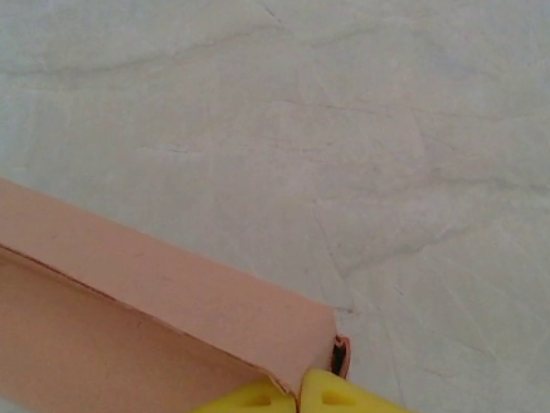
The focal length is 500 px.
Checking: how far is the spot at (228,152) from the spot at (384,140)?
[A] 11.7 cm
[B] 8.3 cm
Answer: B
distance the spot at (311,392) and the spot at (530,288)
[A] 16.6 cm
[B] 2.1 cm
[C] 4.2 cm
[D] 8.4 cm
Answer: A
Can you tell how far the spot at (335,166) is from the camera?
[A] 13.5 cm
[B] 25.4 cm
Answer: B
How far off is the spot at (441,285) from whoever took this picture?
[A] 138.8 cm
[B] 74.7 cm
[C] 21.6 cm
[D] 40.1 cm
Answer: C
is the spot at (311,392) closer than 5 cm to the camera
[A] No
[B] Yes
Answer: A
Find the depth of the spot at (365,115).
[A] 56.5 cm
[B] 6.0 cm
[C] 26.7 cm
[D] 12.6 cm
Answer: C
